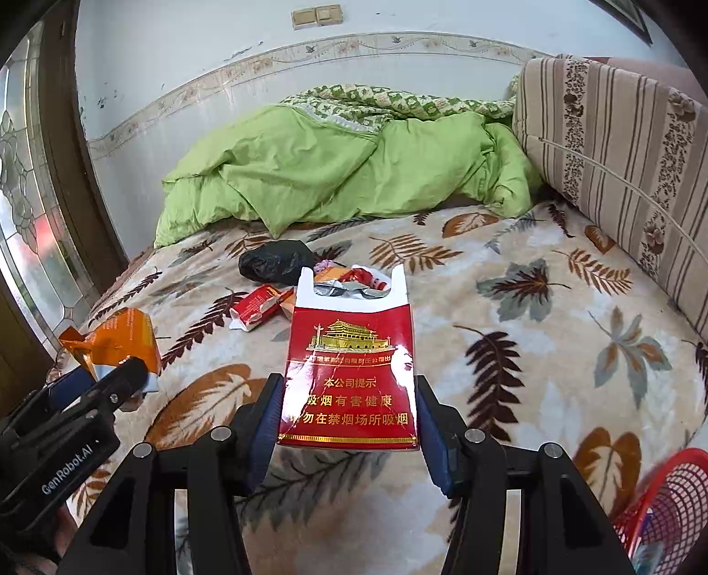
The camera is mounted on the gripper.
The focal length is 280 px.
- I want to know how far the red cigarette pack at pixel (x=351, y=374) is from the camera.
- Maybe 11 centimeters.
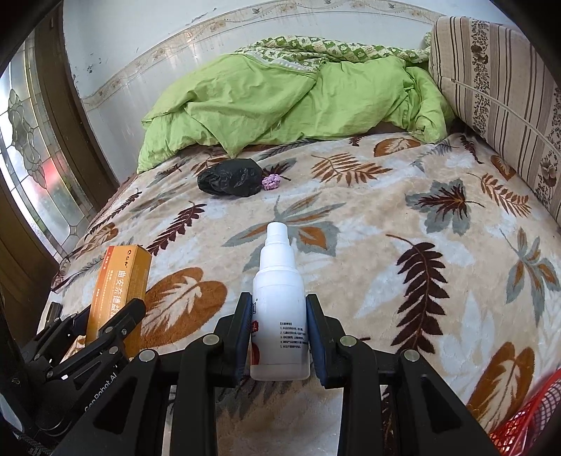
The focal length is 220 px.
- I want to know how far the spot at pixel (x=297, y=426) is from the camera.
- Maybe 12 centimeters.
